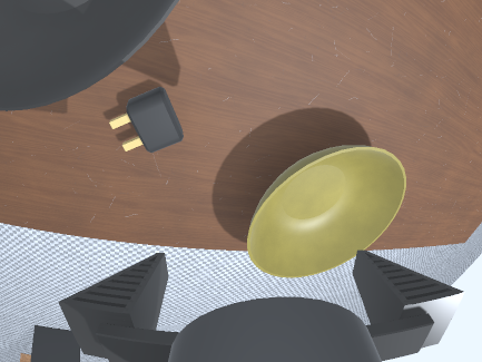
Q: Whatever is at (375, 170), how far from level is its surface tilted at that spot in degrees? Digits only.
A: 48
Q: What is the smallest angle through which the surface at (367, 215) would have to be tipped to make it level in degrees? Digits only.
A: 52
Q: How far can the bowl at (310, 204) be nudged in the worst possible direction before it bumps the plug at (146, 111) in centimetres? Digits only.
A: 8
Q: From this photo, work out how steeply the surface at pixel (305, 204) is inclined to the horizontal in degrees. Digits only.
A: 0
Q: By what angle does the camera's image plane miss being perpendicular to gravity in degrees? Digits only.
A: 41
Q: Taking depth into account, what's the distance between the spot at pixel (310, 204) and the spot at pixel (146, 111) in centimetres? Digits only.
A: 21
